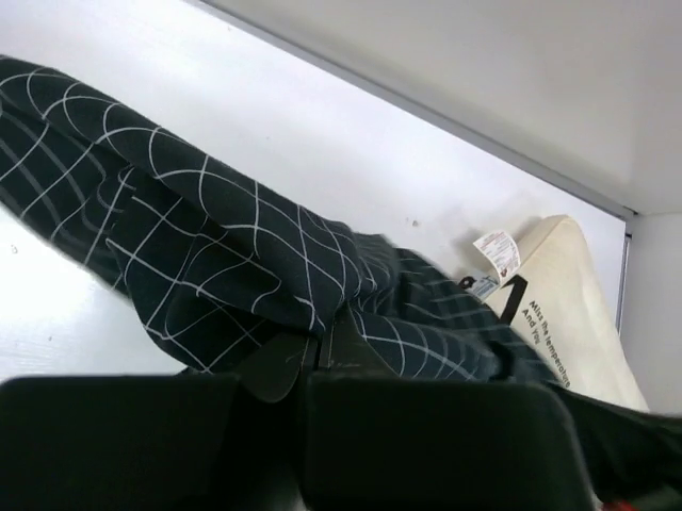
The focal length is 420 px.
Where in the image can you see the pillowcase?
(213, 256)

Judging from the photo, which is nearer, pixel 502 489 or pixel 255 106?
pixel 502 489

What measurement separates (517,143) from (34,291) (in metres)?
0.630

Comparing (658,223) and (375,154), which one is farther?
(658,223)

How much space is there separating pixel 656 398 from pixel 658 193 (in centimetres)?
39.2

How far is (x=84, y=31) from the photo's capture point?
14.86 inches

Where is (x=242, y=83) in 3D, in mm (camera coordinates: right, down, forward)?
(-106, -190, 449)

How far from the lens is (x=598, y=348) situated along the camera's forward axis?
2.047ft

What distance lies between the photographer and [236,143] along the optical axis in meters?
0.445

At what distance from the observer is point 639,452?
0.290m

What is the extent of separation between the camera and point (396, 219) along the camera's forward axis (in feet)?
1.805

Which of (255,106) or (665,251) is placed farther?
(665,251)

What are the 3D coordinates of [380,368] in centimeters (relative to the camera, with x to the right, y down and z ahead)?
(0.8, 2.2, 8.3)

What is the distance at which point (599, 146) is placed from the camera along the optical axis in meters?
0.592

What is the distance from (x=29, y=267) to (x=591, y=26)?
0.535 meters

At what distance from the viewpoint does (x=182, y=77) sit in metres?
0.419

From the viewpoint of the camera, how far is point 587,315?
0.610 m

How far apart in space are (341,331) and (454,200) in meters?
0.531
